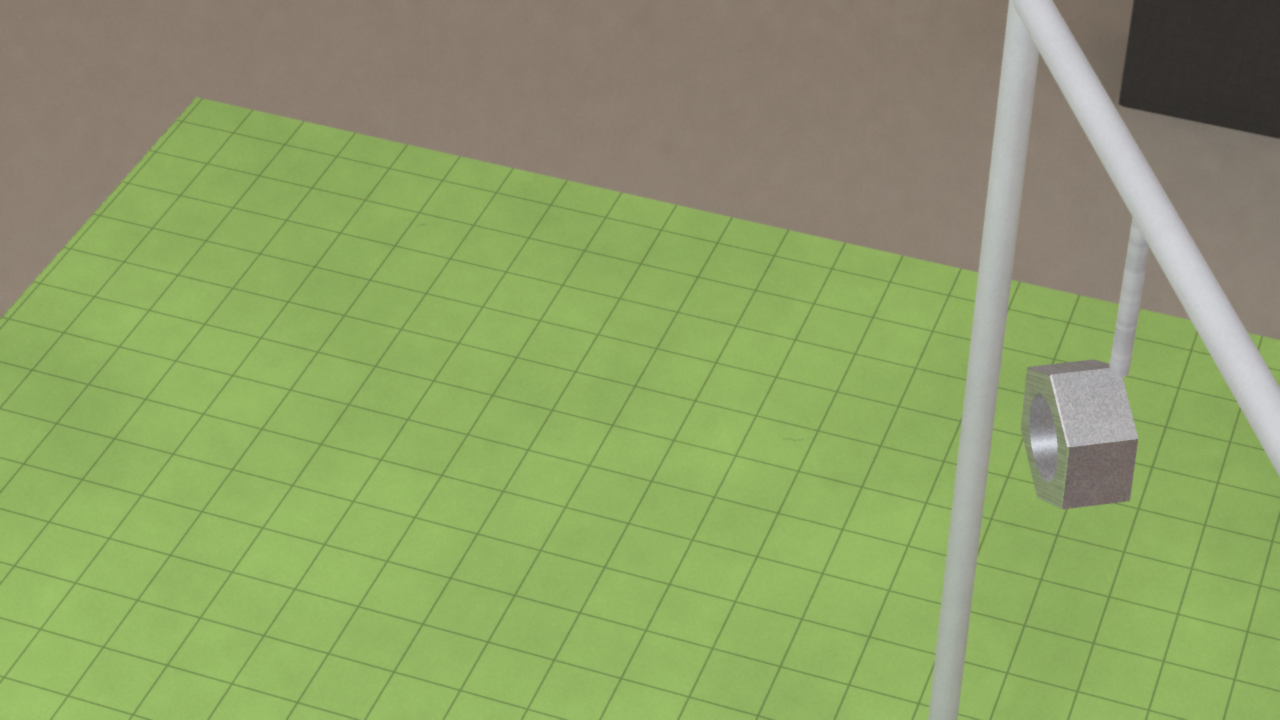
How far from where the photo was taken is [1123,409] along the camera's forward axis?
509 mm

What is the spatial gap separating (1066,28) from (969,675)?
1.022ft

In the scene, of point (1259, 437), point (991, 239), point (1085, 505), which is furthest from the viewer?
point (991, 239)

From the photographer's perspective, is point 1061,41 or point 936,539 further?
point 936,539

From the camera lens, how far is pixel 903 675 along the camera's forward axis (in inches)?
31.33

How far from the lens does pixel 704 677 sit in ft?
2.606

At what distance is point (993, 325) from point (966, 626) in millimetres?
92

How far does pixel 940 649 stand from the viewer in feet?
2.149

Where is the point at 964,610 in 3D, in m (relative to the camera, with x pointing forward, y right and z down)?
(0.645, 0.077, 0.059)

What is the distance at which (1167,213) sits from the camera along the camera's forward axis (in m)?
0.479

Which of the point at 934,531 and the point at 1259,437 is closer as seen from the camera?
the point at 1259,437

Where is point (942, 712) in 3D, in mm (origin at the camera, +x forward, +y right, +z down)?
(667, 74, 86)

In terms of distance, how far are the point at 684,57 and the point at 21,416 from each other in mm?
1624

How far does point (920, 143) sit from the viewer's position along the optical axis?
2360mm

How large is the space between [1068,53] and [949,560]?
158 millimetres

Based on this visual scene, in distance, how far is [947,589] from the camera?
0.642 meters

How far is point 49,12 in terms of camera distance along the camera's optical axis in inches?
98.70

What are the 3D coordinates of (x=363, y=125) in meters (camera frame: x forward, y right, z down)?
(2.372, -0.240, -0.203)

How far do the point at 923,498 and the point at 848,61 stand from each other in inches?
64.42

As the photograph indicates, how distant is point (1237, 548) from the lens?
0.839 m

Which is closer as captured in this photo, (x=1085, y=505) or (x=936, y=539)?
(x=1085, y=505)

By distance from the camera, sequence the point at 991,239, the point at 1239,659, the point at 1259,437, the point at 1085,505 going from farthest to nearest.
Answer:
the point at 1239,659
the point at 991,239
the point at 1085,505
the point at 1259,437

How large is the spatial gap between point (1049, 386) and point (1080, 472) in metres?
0.017
